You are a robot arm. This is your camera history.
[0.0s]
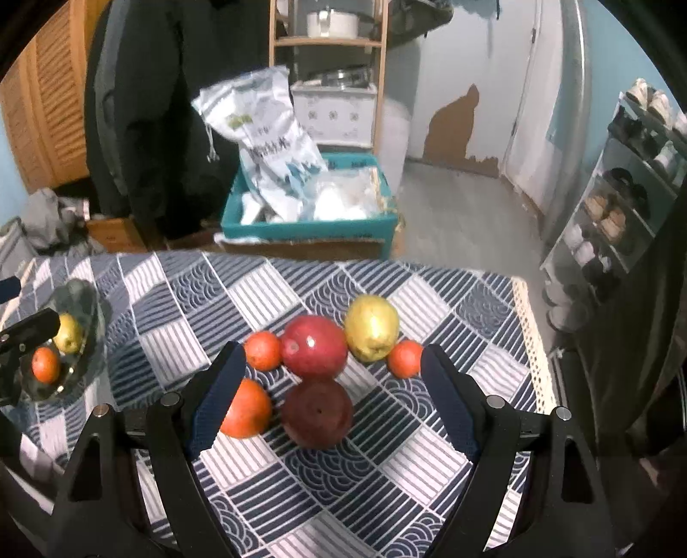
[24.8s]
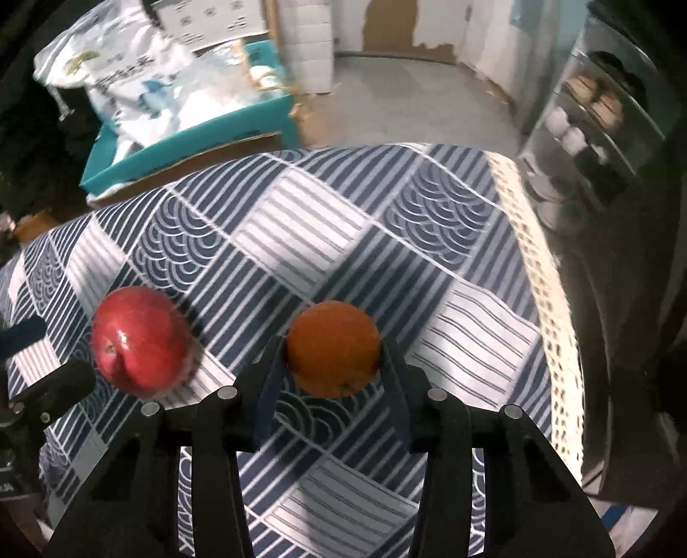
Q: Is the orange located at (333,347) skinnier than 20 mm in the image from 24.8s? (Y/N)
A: N
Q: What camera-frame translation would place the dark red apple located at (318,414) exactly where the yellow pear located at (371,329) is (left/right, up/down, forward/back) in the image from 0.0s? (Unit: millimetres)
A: right by 53 mm, then up by 71 mm, then forward by 50 mm
